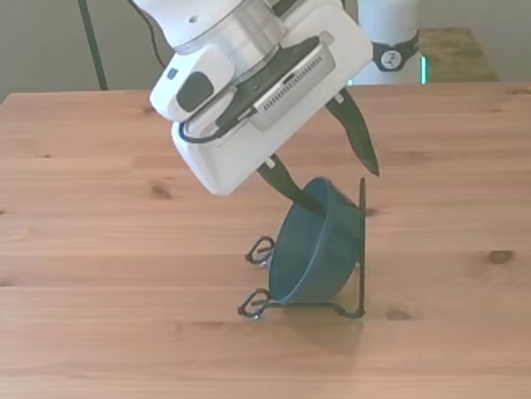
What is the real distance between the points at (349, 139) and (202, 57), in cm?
18.1
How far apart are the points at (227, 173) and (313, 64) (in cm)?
12.2
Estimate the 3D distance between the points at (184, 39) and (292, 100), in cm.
11.2
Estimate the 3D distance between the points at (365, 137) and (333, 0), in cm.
13.2
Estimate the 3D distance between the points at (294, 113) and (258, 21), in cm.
9.3
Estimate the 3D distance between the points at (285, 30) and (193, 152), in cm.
13.2
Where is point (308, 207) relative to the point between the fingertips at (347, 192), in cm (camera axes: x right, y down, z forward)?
-3.9, 1.1, -2.8
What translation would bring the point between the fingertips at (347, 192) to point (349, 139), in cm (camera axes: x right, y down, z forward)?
0.1, -5.3, -0.8
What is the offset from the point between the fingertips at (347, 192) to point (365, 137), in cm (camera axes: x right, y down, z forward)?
1.6, -5.4, -1.6
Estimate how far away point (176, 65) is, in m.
0.537
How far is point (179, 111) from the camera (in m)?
0.509
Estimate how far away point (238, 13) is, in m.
0.502
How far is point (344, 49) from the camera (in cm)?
57.5
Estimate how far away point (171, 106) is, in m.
0.506
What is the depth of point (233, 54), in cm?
50.9
